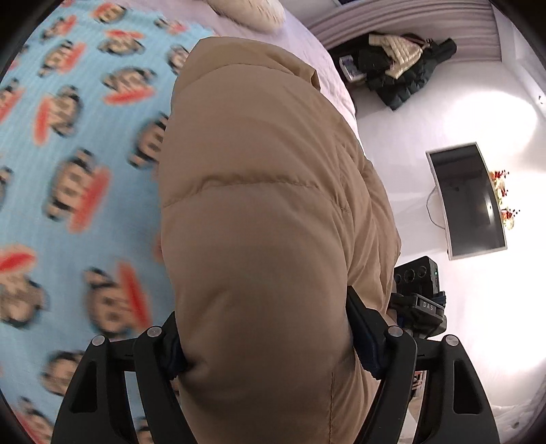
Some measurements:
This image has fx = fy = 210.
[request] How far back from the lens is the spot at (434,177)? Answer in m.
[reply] The depth is 1.027 meters.
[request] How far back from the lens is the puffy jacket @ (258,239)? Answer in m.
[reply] The depth is 0.080 meters.
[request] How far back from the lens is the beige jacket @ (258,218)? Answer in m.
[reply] The depth is 0.082 meters.
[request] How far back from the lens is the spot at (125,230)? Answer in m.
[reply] The depth is 0.161 meters.
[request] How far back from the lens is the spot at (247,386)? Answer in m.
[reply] The depth is 0.070 meters.
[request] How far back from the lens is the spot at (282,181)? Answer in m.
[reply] The depth is 0.089 meters.
